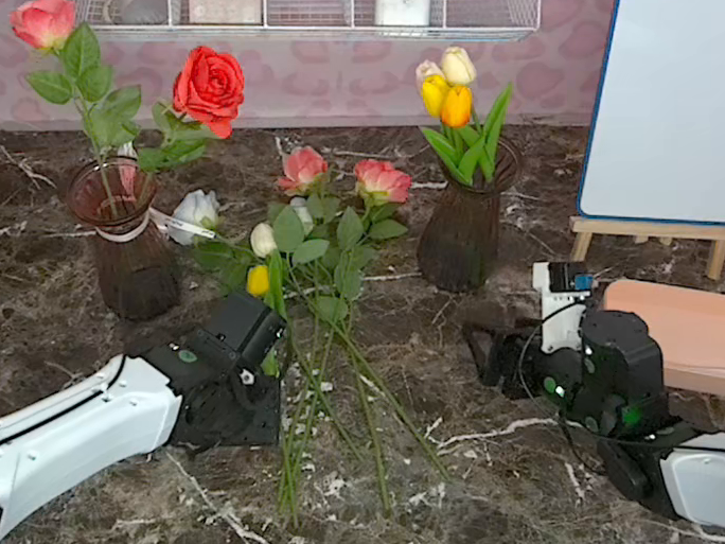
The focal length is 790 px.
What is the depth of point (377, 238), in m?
1.068
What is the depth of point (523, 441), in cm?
90.8
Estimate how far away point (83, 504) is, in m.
0.871
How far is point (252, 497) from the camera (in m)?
0.873
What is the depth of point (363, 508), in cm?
86.2
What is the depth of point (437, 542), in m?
0.839
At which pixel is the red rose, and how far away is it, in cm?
(209, 85), 73.8 cm
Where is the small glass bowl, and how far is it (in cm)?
(135, 6), 94.0 cm
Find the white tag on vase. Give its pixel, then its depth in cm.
(189, 216), 104.9 cm
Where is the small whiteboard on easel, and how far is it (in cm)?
(681, 143), 96.1 cm
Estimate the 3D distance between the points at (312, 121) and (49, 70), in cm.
50.0
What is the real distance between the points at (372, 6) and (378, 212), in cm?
28.6
